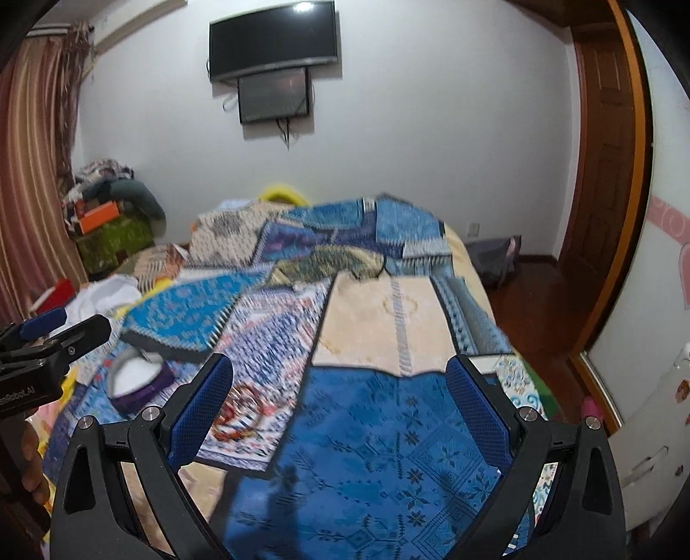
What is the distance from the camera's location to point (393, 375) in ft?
0.85

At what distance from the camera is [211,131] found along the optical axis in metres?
1.29

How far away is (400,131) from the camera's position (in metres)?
1.30

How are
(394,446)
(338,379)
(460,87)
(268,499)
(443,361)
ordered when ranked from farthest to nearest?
(460,87), (443,361), (338,379), (394,446), (268,499)

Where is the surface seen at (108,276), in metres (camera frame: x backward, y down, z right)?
(-1.277, -0.059, -1.505)

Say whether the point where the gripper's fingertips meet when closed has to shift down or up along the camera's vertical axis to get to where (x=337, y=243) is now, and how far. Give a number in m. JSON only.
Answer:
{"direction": "up", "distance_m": 0.153}

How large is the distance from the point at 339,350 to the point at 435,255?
40.8 centimetres

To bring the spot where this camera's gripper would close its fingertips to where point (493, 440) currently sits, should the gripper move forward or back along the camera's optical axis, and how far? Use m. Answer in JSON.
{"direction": "back", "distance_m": 0.064}

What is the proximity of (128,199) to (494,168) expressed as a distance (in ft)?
7.68

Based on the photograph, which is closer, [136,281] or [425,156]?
[136,281]

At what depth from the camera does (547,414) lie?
188 mm

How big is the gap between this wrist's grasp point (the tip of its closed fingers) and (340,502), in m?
0.10

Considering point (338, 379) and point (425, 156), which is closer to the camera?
point (338, 379)

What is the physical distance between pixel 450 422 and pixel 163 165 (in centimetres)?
194.9

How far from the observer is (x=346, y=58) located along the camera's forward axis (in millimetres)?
1072

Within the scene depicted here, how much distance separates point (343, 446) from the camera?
17.6cm

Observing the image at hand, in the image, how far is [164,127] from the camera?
123.4 centimetres

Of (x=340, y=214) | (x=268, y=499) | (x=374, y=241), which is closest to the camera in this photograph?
(x=268, y=499)

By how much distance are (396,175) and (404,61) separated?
2.375 feet

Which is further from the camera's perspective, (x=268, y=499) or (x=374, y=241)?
(x=374, y=241)

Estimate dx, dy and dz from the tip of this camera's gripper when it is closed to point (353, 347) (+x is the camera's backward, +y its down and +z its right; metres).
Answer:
(-0.172, 0.036, 0.018)

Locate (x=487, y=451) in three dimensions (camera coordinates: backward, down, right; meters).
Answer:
(-0.068, 0.057, 0.052)

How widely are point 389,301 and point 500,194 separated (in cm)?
158.7

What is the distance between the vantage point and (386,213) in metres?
0.81

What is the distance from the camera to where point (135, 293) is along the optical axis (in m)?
0.81

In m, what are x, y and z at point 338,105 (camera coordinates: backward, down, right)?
(-1.231, -0.992, 0.010)

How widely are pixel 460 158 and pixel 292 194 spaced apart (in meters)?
1.05
